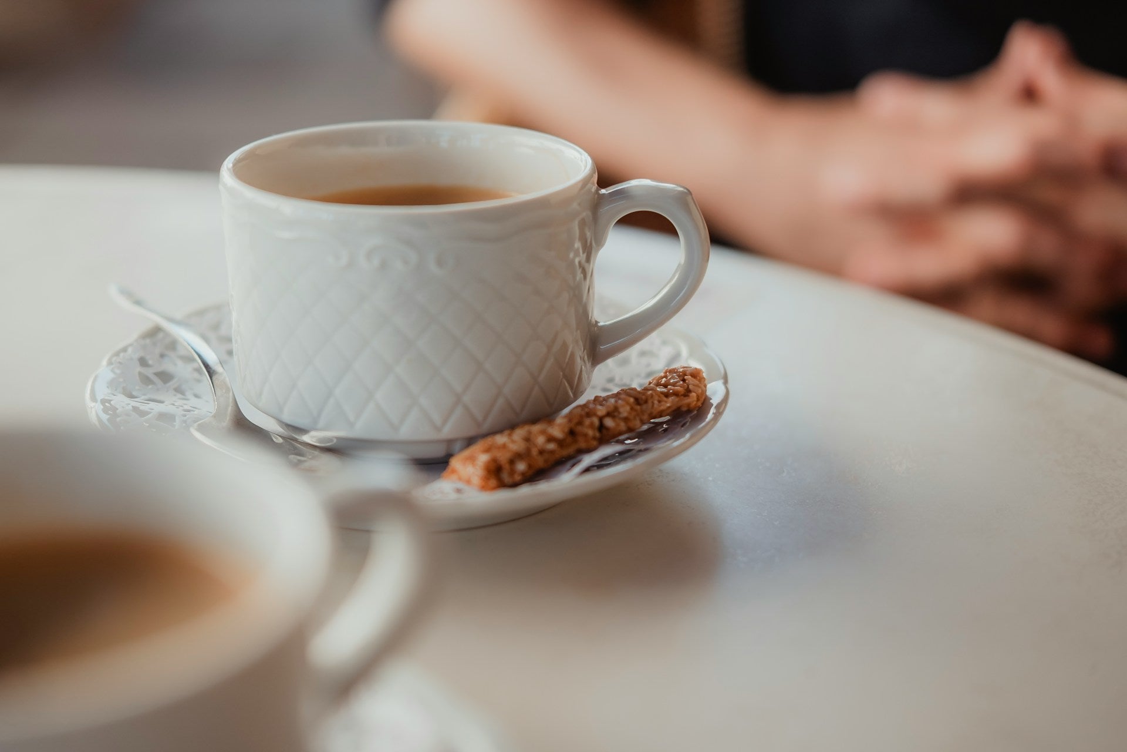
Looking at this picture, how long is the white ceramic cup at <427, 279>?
10.7 cm.
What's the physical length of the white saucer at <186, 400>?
14.4 cm.
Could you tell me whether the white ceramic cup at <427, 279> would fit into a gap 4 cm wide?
No.
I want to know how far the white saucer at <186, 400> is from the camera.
38.3 cm.
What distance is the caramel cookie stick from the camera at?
35.5 cm.
